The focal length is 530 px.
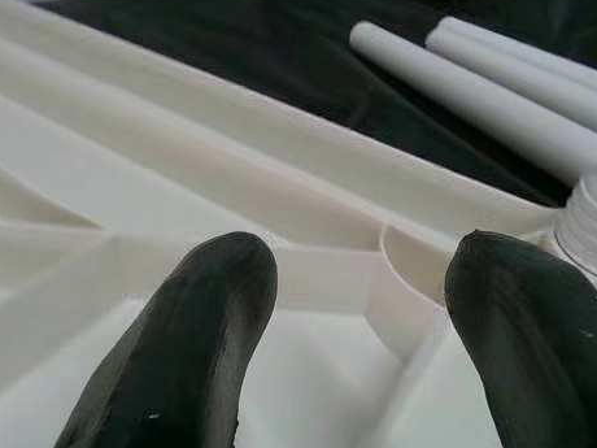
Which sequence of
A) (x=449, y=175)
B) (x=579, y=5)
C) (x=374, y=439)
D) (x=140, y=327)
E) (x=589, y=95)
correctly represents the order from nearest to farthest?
(x=140, y=327) → (x=374, y=439) → (x=449, y=175) → (x=589, y=95) → (x=579, y=5)

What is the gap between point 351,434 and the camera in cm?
15.5

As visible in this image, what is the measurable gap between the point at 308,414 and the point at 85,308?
3.28 inches

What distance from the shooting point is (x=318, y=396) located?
0.542ft

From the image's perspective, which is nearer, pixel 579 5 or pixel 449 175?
pixel 449 175

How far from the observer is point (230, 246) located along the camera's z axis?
3.50 inches

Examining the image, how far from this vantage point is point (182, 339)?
0.06 meters

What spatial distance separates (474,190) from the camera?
0.689 ft

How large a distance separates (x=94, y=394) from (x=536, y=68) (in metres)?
0.40

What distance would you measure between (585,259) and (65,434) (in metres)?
0.19

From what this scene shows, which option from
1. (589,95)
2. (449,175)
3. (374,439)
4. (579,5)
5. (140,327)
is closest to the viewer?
(140,327)

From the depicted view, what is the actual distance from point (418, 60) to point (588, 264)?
23.8 centimetres

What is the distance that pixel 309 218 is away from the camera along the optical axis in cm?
22.5

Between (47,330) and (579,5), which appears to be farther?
(579,5)

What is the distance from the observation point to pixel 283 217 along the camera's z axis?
9.06 inches

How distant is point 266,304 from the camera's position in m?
0.09

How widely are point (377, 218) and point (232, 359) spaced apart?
15.0 centimetres

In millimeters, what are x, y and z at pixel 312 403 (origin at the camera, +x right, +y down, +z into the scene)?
(4, 56, 163)

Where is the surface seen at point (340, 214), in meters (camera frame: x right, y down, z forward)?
(0.018, -0.004, 0.219)

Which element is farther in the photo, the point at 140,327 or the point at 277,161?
the point at 277,161

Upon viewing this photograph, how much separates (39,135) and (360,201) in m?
0.17

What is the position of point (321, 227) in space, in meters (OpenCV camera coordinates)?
(0.010, 0.002, 0.222)

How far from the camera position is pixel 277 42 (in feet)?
1.55
